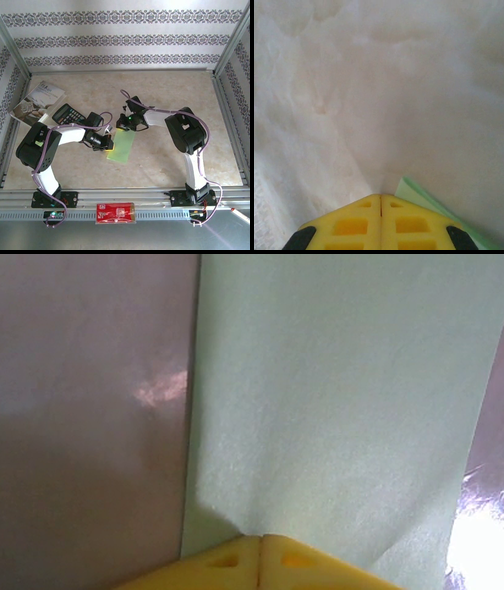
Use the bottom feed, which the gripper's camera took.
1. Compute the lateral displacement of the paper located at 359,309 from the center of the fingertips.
right: 19 millimeters
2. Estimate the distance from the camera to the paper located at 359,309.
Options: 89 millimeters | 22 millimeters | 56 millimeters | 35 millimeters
89 millimeters
